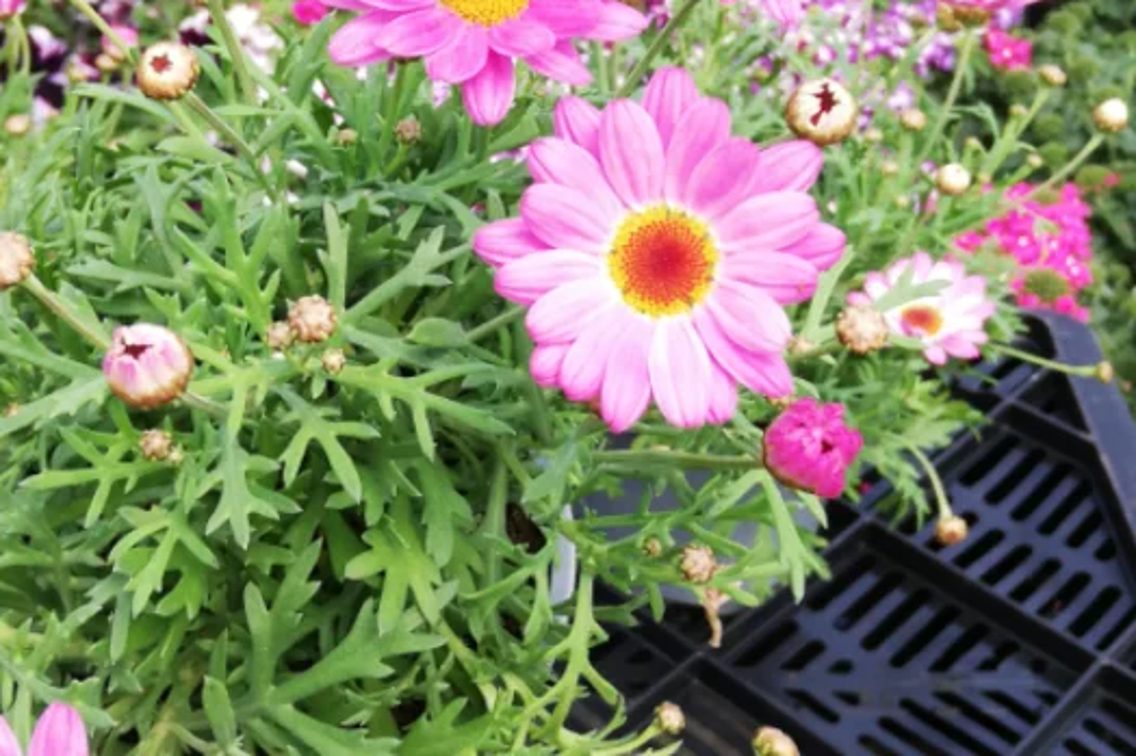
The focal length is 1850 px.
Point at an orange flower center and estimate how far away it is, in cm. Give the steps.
Position in the image: (662, 261)
Opposite edges: (638, 213), (688, 310)
Size in the image = sqrt((688 - 638)**2 + (310 - 213)**2) = 109 px
Actual size ~ 1.8 cm
Distance from the camera = focal length * actual size / size in the image = 1850 * 1.8 / 109 = 30.6 cm
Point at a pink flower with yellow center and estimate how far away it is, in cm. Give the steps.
Position in the image: (662, 256)
Opposite edges: (631, 425), (670, 70)
Size in the image = sqrt((670 - 631)**2 + (425 - 70)**2) = 357 px
Actual size ~ 5.8 cm
Distance from the camera = focal length * actual size / size in the image = 1850 * 5.8 / 357 = 30.1 cm
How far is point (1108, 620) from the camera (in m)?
0.447
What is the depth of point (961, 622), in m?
0.455
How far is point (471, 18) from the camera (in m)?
0.311
